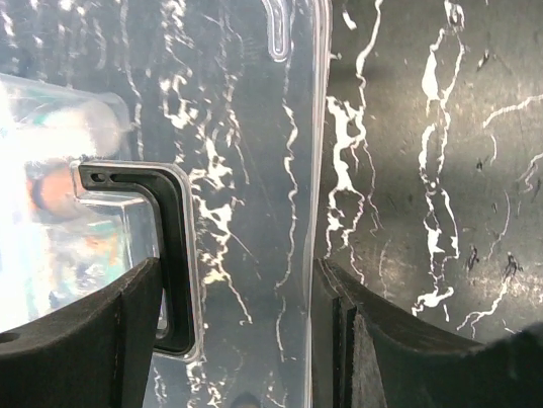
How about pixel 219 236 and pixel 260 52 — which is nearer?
pixel 260 52

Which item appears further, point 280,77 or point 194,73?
point 194,73

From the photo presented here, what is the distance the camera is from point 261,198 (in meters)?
0.297

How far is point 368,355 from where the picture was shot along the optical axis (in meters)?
0.076

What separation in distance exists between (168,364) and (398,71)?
30.2 centimetres

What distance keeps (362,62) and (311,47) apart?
3.6 cm

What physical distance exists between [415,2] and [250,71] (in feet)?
0.373

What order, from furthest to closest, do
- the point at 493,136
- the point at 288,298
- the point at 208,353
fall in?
1. the point at 208,353
2. the point at 288,298
3. the point at 493,136

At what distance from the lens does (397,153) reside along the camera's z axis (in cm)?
25.8

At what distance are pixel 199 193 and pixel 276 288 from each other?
96 millimetres

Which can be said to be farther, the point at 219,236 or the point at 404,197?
the point at 219,236

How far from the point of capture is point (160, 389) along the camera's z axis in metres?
0.357

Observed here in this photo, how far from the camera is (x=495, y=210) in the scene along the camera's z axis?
24.2 cm

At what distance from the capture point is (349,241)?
0.277m

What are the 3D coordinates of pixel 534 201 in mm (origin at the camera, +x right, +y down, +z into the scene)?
(153, -1, 234)

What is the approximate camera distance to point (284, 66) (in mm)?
279

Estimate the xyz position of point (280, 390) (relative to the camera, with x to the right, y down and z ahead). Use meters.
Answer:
(0.007, 0.148, 0.310)

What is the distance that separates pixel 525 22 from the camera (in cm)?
22.6

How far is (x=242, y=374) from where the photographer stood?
0.322m

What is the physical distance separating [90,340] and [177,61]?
0.905ft

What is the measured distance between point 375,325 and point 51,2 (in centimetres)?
39.9

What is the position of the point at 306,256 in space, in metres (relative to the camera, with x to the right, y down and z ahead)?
(0.026, 0.038, 0.289)

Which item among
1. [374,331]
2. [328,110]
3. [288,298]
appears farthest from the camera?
[288,298]
